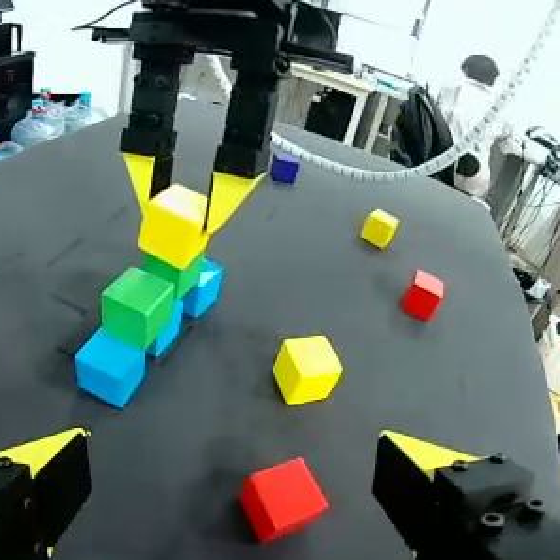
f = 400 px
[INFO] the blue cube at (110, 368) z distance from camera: 21 centimetres
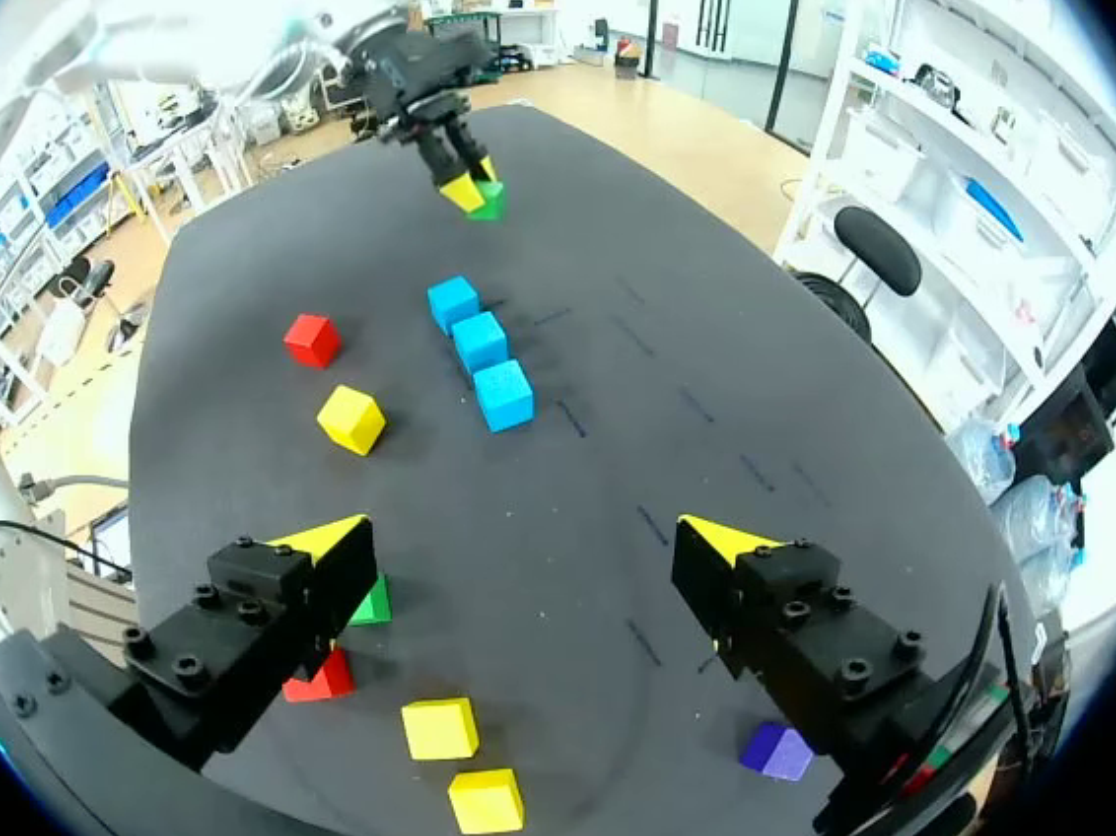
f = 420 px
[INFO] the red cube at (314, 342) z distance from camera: 29 centimetres
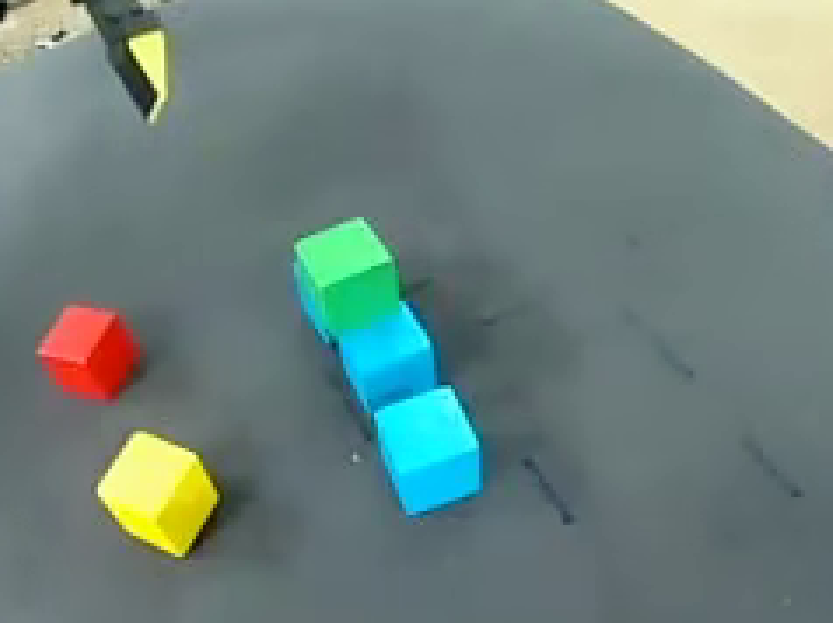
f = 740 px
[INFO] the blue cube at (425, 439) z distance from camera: 26 centimetres
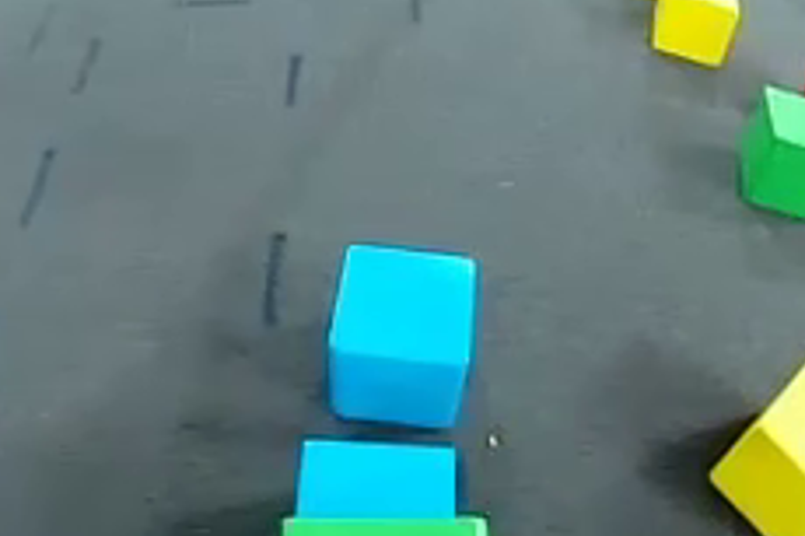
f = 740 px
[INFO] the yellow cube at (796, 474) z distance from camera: 14 centimetres
